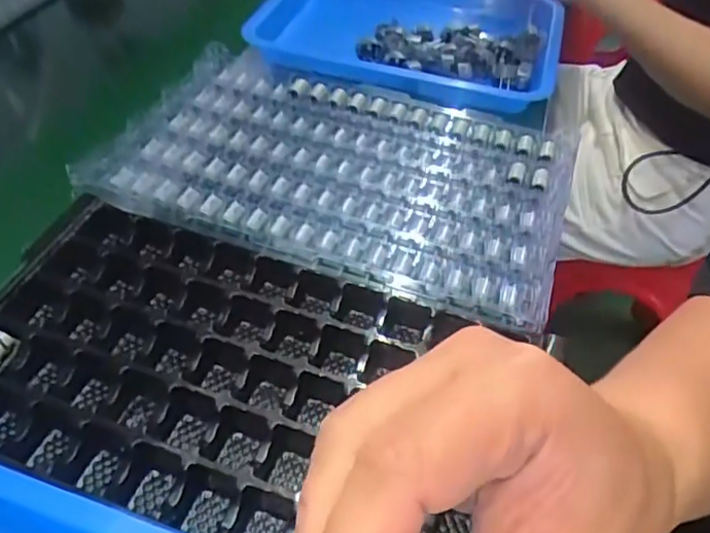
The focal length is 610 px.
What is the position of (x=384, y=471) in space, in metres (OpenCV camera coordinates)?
(0.007, 0.047, 0.139)

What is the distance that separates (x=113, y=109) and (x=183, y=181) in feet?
4.22

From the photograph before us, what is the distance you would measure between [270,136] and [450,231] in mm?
183

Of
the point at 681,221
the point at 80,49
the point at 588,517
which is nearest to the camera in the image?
the point at 588,517

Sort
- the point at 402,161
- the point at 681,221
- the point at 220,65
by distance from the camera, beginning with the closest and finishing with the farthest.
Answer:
the point at 402,161 → the point at 220,65 → the point at 681,221

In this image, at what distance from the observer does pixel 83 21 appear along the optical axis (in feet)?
4.97

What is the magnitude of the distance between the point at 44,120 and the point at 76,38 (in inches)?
9.22

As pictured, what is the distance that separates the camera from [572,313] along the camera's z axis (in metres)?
1.23

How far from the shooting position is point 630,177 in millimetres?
777

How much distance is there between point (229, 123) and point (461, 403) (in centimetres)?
44.4

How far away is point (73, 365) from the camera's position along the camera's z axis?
14.43 inches

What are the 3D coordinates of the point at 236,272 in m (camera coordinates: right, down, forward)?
(-0.087, 0.004, 0.447)

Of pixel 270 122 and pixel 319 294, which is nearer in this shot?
pixel 319 294

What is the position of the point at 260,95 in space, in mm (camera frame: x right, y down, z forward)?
(-89, -162, 577)

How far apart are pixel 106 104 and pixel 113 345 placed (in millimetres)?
1378

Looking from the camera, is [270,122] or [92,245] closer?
[92,245]

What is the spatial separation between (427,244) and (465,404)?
0.994 feet

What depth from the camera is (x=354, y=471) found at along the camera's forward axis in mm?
144

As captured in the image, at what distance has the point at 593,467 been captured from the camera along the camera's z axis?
154 mm

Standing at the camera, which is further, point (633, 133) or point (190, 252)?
point (633, 133)

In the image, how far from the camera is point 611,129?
2.619 ft

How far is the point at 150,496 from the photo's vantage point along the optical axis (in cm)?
33.9

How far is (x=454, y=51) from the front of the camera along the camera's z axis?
2.078 feet
